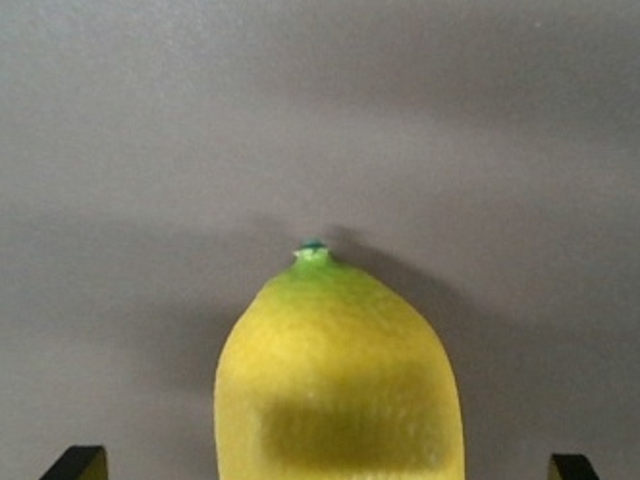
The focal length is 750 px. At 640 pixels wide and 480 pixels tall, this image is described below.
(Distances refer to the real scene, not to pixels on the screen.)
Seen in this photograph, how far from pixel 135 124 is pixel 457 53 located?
0.087 meters

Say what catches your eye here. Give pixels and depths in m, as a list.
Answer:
- lemon (340, 436): 0.164 m

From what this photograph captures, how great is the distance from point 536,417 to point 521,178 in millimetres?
73

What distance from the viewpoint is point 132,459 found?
0.772 ft

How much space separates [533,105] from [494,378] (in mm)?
80

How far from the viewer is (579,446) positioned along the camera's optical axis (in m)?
0.219

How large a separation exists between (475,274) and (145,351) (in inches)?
3.85

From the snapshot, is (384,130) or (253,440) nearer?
(253,440)

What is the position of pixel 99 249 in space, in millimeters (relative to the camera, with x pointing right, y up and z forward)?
(-61, -2, 215)

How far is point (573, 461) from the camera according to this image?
0.470 feet

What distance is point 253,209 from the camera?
8.13 inches

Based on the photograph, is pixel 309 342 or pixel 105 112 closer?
pixel 309 342

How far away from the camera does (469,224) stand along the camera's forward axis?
0.661 ft

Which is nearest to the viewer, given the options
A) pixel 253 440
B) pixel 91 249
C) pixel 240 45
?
pixel 253 440

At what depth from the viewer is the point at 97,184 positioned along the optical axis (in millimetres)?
208

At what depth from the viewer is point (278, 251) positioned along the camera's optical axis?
21.0 centimetres

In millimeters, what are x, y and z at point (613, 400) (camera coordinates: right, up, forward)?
(86, -47, 213)

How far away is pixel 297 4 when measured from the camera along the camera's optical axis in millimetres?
188
